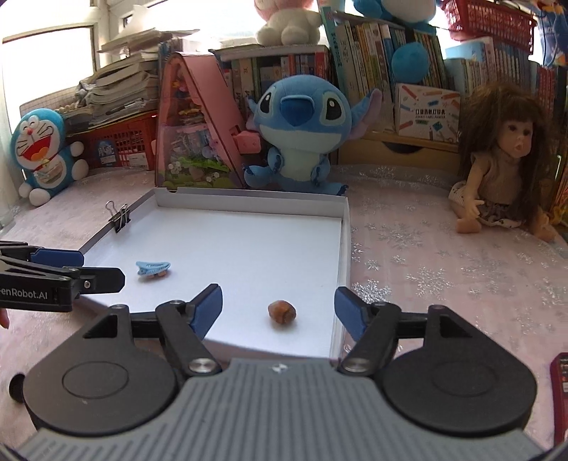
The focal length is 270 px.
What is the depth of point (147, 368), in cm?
5.1
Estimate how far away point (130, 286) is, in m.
0.253
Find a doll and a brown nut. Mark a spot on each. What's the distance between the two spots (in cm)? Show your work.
Doll: pixel (490, 170), depth: about 30.7 cm
Brown nut: pixel (280, 311), depth: about 21.2 cm
Gap in the image plane: about 35.8 cm
Depth gap = 30.7 - 21.2 = 9.5 cm
Total distance = sqrt(gap in the image plane^2 + depth gap^2) = sqrt(35.8^2 + 9.5^2) = 37.0 cm
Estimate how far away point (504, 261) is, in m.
0.251
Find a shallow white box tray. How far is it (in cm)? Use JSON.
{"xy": [269, 247], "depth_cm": 30.6}
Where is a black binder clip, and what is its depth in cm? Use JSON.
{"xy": [121, 218], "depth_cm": 32.0}
